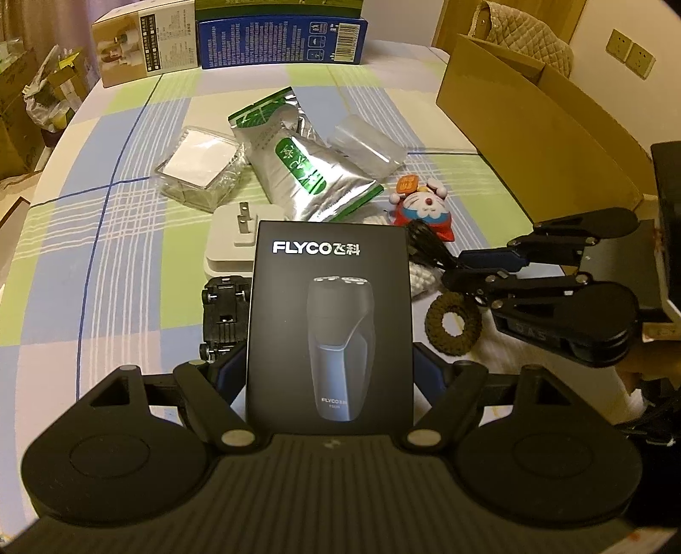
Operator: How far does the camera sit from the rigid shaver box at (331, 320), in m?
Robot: 0.142 m
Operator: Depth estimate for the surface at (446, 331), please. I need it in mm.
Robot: 224 mm
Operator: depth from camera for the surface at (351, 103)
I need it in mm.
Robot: 396 mm
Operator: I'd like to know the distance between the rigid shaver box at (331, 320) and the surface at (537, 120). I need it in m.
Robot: 0.310 m
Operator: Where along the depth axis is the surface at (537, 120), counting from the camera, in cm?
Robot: 26.1 cm
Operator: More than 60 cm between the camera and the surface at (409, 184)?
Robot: No
